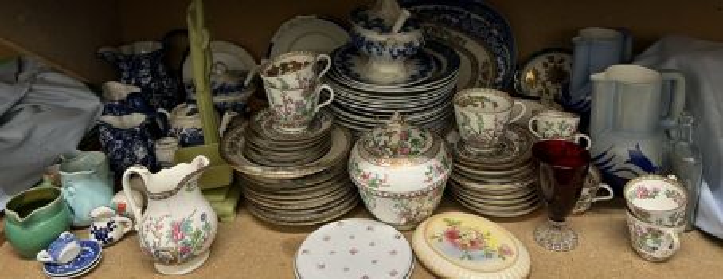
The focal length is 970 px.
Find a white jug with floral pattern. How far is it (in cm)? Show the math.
Position in the image: (174, 216)
Endpoints: (164, 169), (183, 273)
Size in pixels = sqrt((183 - 164)^2 + (273 - 169)^2) = 106 px
Physical size: about 15.0 cm
Distance = focal length * physical size / size in pixels = 970 * 15.0 / 106 = 137.3 cm
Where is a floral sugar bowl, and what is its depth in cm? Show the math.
Position in the image: (400, 172)
Endpoints: (392, 117), (413, 227)
Size in pixels = sqrt((413 - 392)^2 + (227 - 117)^2) = 112 px
Physical size: about 16.6 cm
Distance = focal length * physical size / size in pixels = 970 * 16.6 / 112 = 143.8 cm
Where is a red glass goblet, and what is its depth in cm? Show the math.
Position in the image: (559, 190)
Endpoints: (556, 251), (562, 141)
Size in pixels = sqrt((562 - 556)^2 + (251 - 141)^2) = 110 px
Physical size: about 15.8 cm
Distance = focal length * physical size / size in pixels = 970 * 15.8 / 110 = 139.3 cm
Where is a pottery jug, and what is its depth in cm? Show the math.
Position in the image: (633, 120)
Endpoints: (613, 187), (648, 69)
Size in pixels = sqrt((648 - 613)^2 + (187 - 69)^2) = 123 px
Physical size: about 18.8 cm
Distance = focal length * physical size / size in pixels = 970 * 18.8 / 123 = 148.3 cm
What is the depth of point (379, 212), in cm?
147.6
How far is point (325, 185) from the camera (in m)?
1.50
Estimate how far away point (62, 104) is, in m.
1.64
